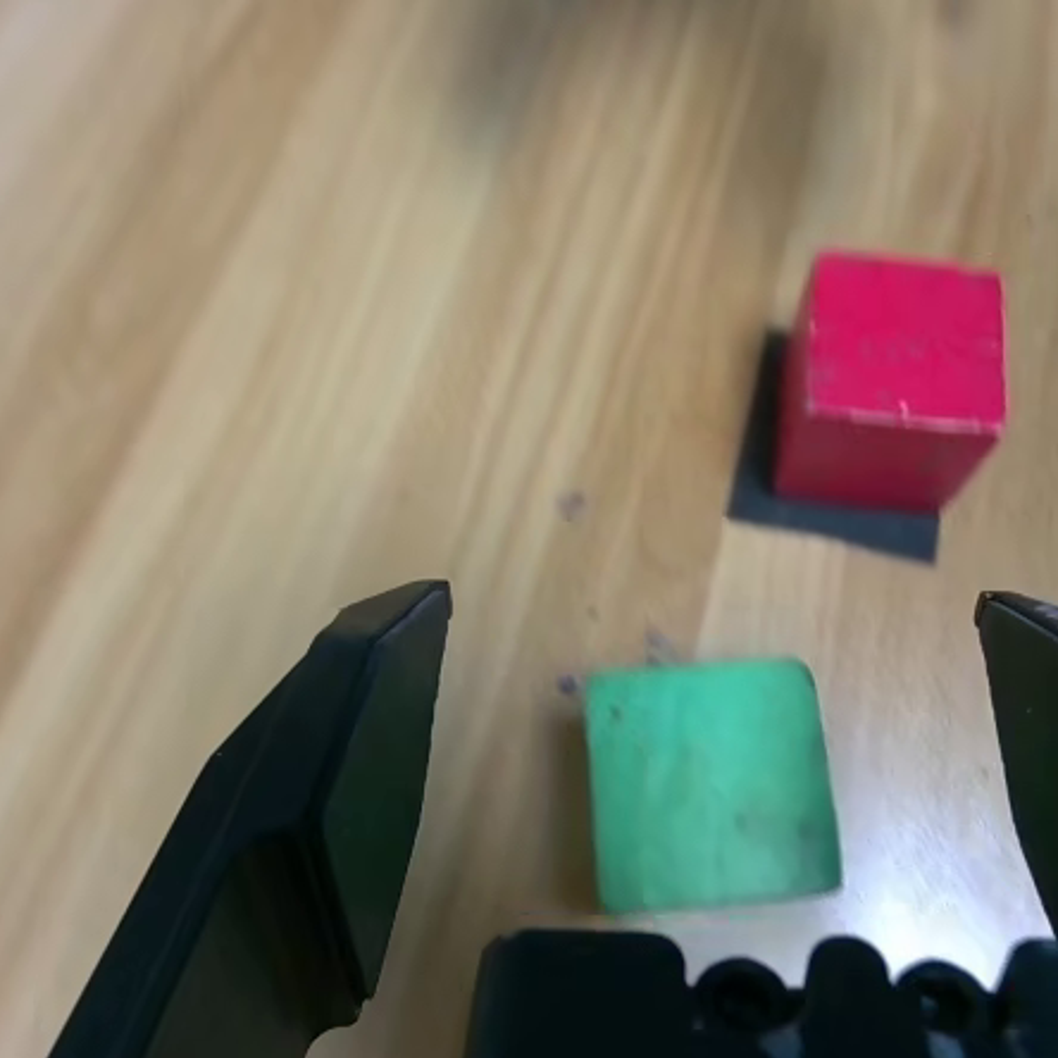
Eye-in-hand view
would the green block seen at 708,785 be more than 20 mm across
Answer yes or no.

Yes.

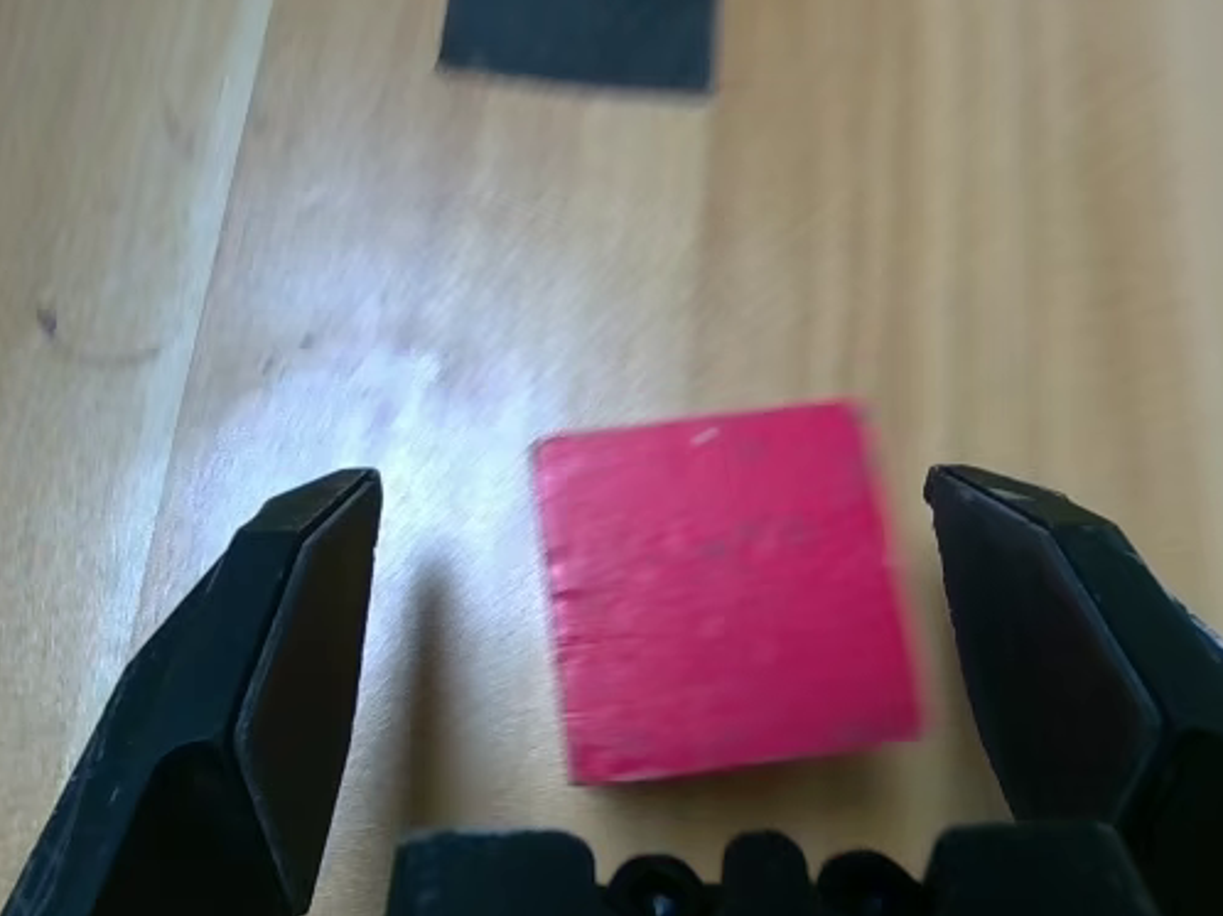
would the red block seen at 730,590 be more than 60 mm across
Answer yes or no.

No.

